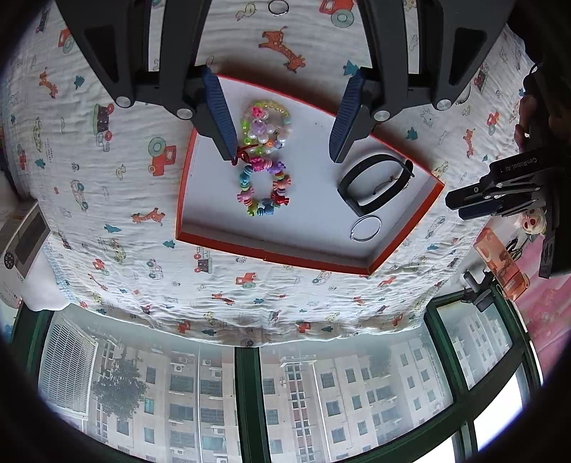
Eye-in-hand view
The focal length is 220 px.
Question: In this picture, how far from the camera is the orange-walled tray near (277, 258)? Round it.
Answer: Approx. 29 cm.

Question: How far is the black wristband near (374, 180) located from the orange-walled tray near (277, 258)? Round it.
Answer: Approx. 16 cm.

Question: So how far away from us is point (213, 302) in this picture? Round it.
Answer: Approx. 38 cm.

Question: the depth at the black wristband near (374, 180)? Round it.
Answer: Approx. 26 cm.

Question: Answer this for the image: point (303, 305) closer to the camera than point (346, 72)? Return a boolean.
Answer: False

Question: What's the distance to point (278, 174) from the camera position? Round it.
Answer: Approx. 23 cm.

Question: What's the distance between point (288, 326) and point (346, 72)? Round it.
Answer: Approx. 49 cm.

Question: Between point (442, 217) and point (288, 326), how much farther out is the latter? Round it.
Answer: Approx. 14 cm.

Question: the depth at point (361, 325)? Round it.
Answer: Approx. 49 cm.

